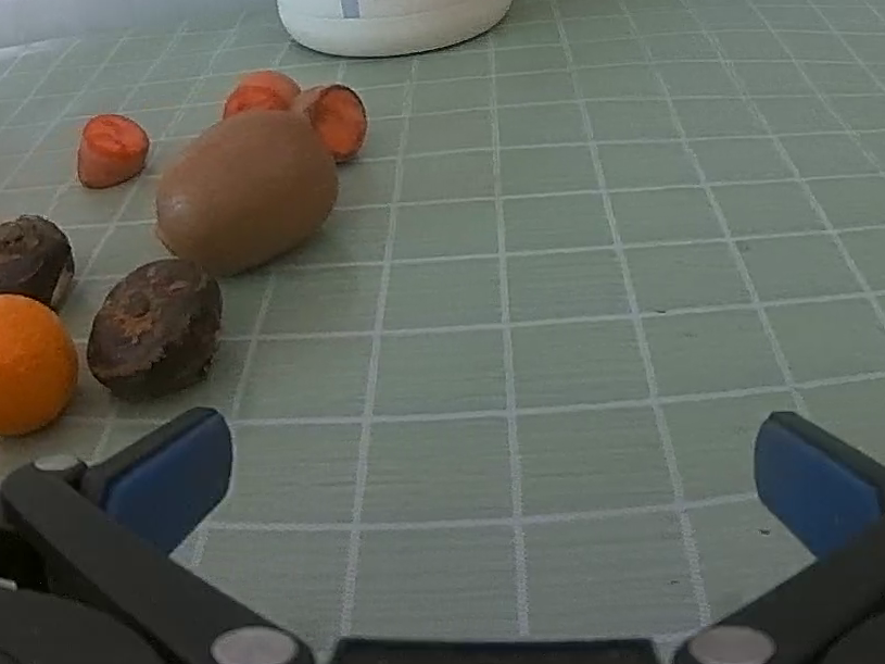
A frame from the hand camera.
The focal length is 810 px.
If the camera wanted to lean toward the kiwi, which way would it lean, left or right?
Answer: left
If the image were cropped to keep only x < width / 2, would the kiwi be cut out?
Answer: no
